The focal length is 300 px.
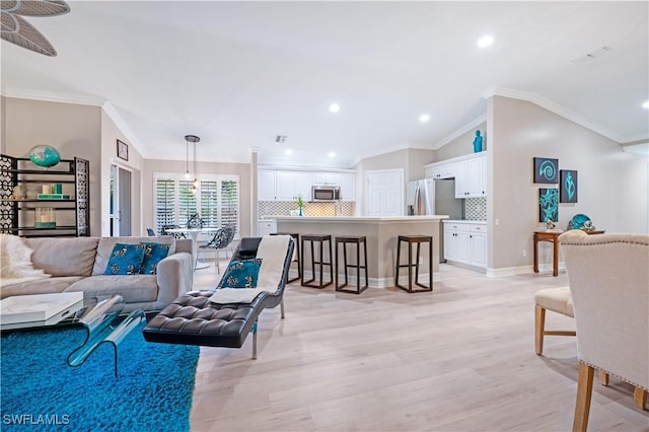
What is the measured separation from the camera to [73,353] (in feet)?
6.47

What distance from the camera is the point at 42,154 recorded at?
4.19 metres

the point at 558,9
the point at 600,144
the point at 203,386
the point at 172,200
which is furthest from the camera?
the point at 172,200

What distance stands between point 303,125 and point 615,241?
18.4 feet

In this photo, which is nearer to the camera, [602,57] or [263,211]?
[602,57]

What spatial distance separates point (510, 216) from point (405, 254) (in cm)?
224

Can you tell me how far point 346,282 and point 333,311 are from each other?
3.48 feet

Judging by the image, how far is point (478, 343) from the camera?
268 centimetres

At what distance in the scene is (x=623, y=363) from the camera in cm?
139

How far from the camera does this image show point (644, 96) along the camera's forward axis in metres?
5.27

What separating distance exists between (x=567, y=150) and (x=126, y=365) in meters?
7.58

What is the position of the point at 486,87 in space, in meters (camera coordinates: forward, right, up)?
(5.19, 2.77, 2.20)

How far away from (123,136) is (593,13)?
24.7 ft

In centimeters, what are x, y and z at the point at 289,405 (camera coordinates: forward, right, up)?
(184, -21, -115)

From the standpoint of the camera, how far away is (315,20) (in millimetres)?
3381

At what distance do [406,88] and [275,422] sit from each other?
5064 millimetres

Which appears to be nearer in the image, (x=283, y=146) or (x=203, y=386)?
(x=203, y=386)

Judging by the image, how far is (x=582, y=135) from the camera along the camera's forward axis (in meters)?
6.04

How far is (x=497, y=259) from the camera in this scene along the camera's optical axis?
5.31 metres

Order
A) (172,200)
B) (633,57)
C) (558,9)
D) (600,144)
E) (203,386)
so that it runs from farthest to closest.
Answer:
(172,200)
(600,144)
(633,57)
(558,9)
(203,386)

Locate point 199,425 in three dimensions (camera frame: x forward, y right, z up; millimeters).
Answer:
(1656, -685, -1146)

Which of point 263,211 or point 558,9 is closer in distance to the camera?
point 558,9

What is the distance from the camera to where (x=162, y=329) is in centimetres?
206
